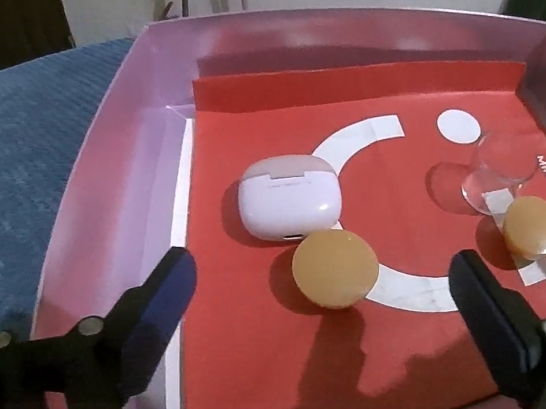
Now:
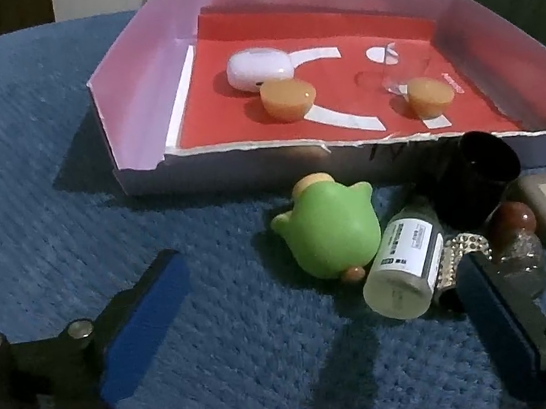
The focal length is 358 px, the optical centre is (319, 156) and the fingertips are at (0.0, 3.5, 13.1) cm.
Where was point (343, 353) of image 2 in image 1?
out of view
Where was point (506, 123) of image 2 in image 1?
out of view
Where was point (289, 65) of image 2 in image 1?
[333, 185]
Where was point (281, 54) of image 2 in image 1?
[320, 170]
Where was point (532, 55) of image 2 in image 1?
out of view
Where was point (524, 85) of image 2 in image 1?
out of view
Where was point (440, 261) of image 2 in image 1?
out of view
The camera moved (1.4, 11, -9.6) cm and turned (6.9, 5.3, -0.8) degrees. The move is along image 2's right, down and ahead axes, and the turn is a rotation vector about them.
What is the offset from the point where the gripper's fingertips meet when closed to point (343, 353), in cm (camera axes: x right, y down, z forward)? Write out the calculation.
In image 1: out of view, so can't triangulate
Depth ≈ 12.7 cm
Right of the camera ≈ 1.0 cm
Down from the camera ≈ 7.9 cm
From the fingertips = (right, down, depth) - fingertips = (1.0, 7.9, 12.7) - (0.0, 3.5, 13.1) = (1.0, 4.4, -0.4) cm
Between the fingers? no
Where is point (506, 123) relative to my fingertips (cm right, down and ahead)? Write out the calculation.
In image 1: out of view, so can't triangulate
Depth ≈ 26.7 cm
Right of the camera ≈ 15.6 cm
Down from the camera ≈ -2.7 cm
From the fingertips = (right, down, depth) - fingertips = (15.6, -2.7, 26.7) - (0.0, 3.5, 13.1) = (15.6, -6.2, 13.6) cm
Between the fingers? no
